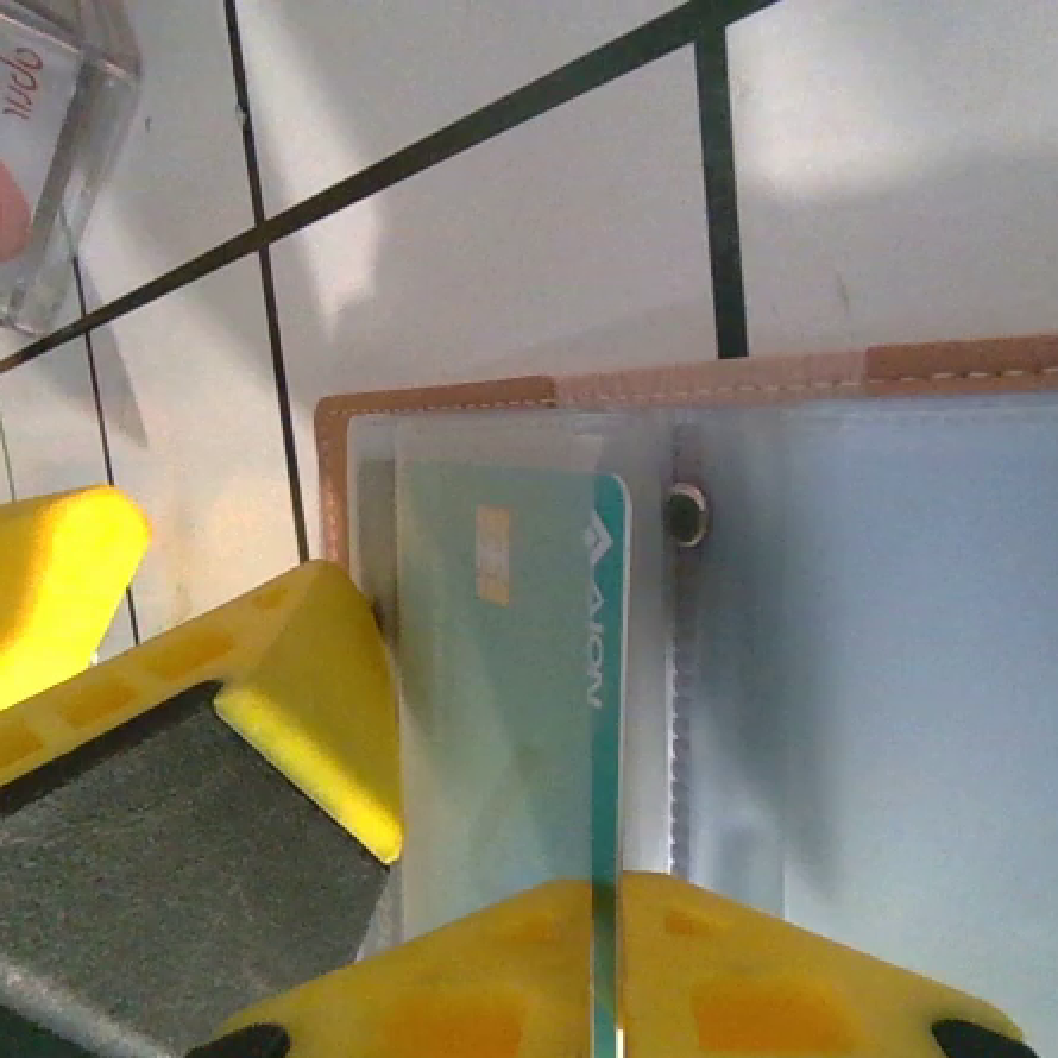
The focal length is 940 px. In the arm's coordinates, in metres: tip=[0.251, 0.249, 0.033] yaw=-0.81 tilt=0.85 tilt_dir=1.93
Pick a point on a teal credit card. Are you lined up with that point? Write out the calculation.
Teal credit card: at (514, 690)
Going straight down, the gripper lands at: (712, 870)
Gap right in the image ≈ -0.017 m
Gap up in the image ≈ 0.021 m
Image right, in the arm's axes = (cos(yaw), sin(yaw)) = (cos(-0.81), sin(-0.81)) = (0.689, -0.724)
Image up, in the arm's axes = (-sin(yaw), cos(yaw)) = (0.724, 0.689)
Move = gap right × image right + gap up × image up = -0.017 × (0.689, -0.724) + 0.021 × (0.724, 0.689) = (0.003, 0.027) m
Target = tip + move = (0.251, 0.249) + (0.003, 0.027) = (0.254, 0.276) m
Length of the move = √(0.003² + 0.027²) = 0.027 m
Lined up (within 0.02 m)? 0.027 ≥ 0.02, so no
